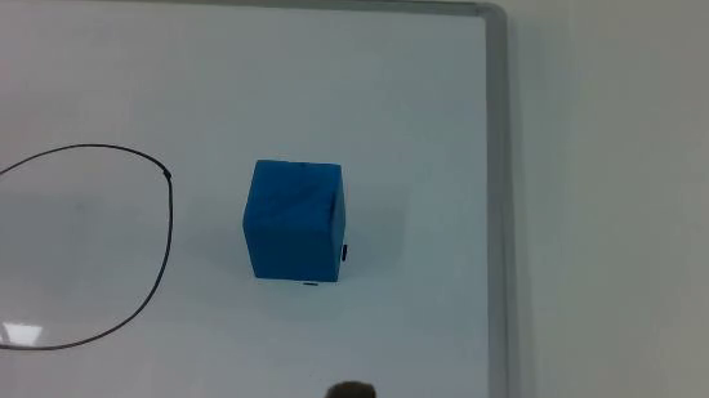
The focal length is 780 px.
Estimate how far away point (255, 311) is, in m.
0.45
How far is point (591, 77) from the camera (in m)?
0.59
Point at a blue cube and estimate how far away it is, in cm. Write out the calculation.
Location: (293, 215)
Edges: (290, 279), (297, 163)
Apparent size = sqrt((297 - 290)^2 + (279 - 163)^2) = 116 px
Physical size ≈ 6.7 cm
Distance from the camera = focal length * physical size / apparent size = 780 * 6.7 / 116 = 45.1 cm
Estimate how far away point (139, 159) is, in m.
0.53
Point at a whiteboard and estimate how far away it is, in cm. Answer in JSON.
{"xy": [213, 84], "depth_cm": 57.5}
